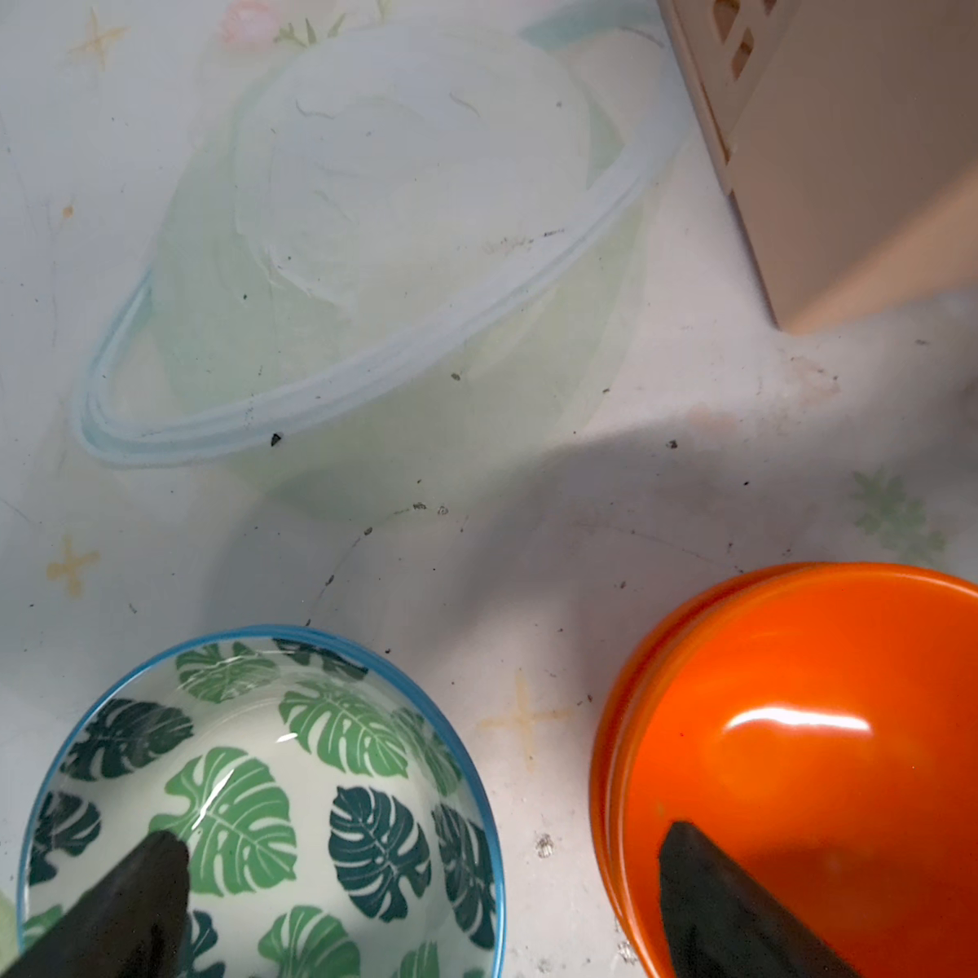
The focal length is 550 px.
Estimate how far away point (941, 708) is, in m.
0.140
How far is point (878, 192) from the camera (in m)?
0.134
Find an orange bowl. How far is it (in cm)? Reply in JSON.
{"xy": [891, 742], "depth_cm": 15.1}
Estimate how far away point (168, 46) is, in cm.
23.7
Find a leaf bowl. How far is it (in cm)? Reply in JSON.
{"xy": [266, 745], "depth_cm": 17.8}
